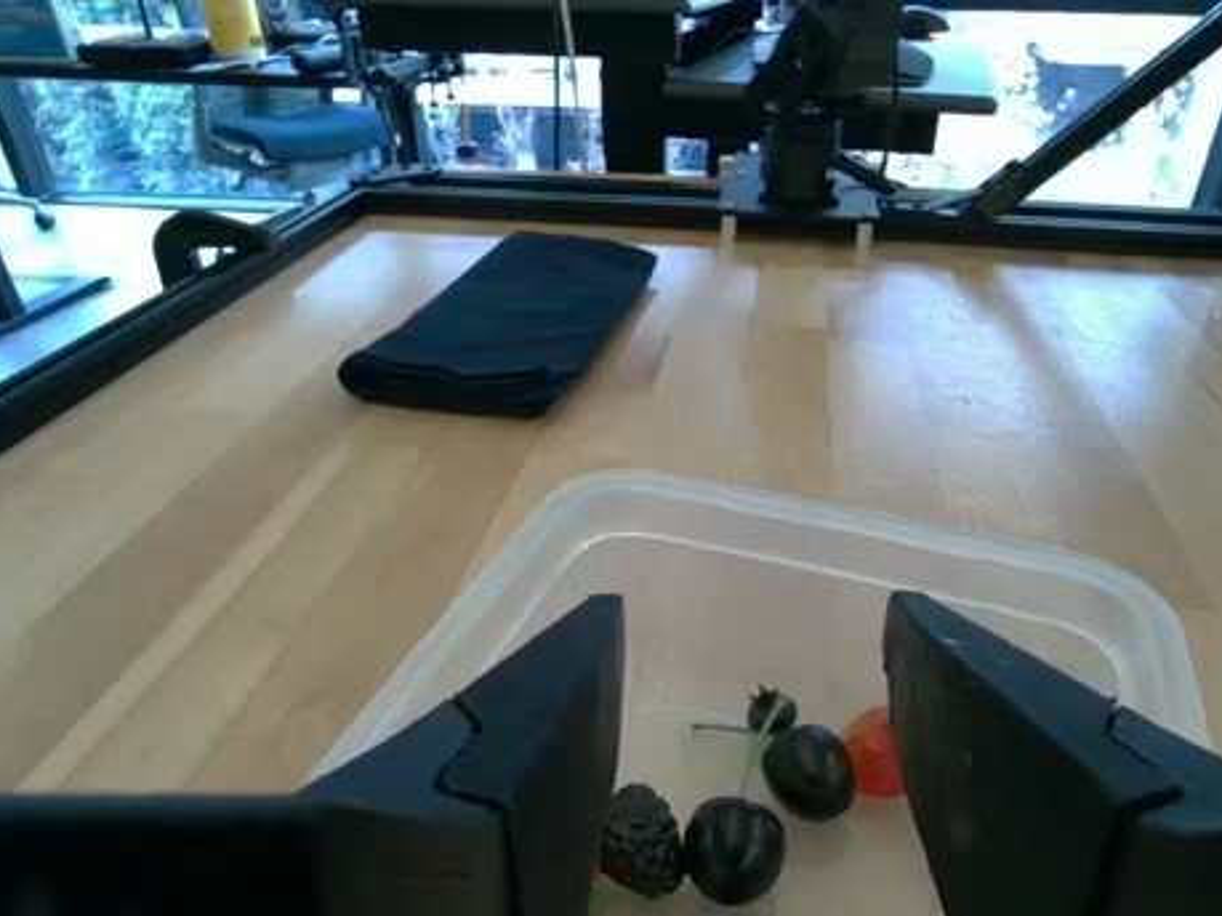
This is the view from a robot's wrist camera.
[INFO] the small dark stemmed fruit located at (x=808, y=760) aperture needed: 2.3 centimetres
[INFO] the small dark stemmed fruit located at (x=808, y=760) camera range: 23.9 centimetres
